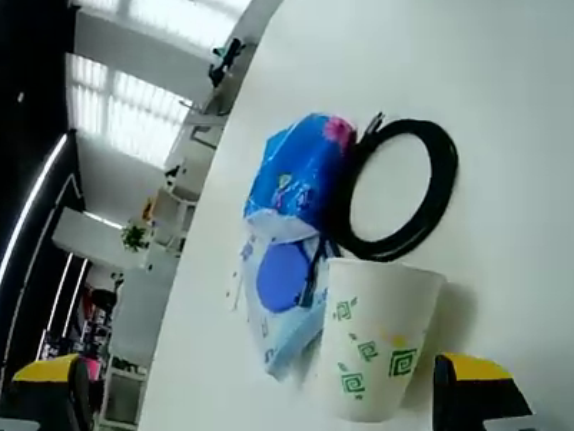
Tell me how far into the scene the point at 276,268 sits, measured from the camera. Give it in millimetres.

331

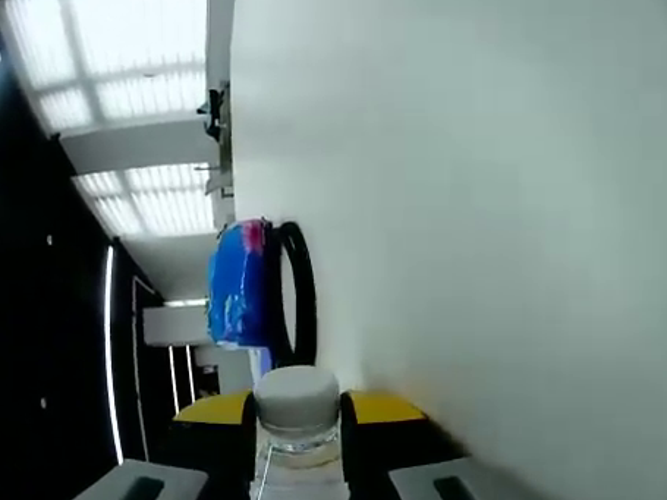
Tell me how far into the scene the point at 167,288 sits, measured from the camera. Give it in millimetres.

6076

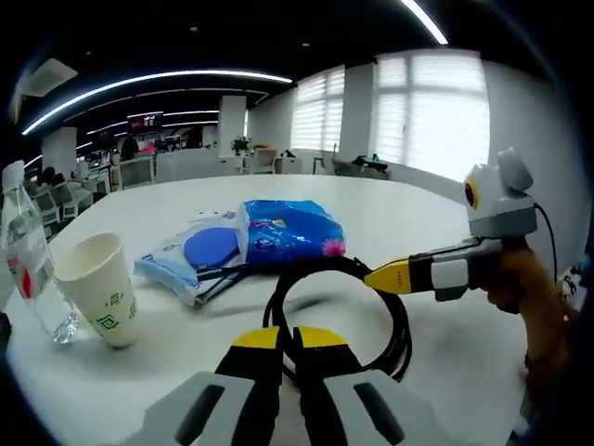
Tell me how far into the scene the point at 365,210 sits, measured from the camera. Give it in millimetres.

541

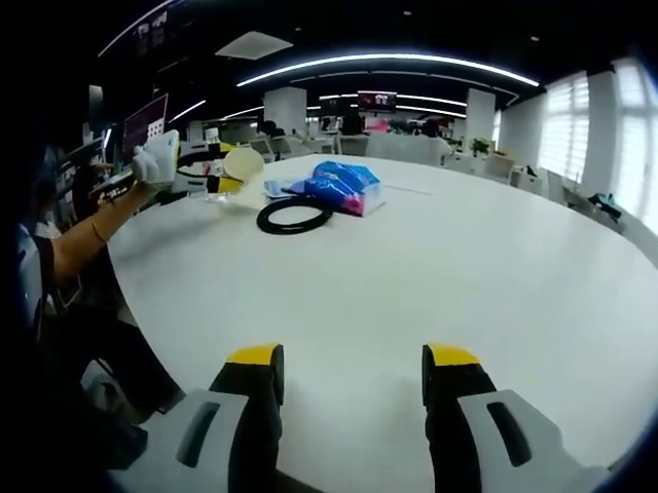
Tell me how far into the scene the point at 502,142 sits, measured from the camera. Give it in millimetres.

4162

